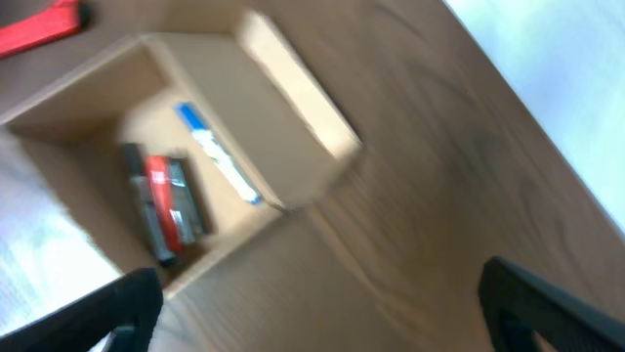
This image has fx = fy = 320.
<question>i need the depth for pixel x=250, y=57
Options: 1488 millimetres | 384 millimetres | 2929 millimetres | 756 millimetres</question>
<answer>384 millimetres</answer>
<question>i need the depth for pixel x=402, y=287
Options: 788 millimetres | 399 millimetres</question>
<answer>399 millimetres</answer>
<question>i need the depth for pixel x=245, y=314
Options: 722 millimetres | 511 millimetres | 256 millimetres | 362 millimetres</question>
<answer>362 millimetres</answer>
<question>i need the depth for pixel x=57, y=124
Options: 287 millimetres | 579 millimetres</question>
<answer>287 millimetres</answer>
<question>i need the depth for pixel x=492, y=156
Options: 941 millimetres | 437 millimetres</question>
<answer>437 millimetres</answer>
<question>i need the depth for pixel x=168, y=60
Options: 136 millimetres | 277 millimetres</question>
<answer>277 millimetres</answer>
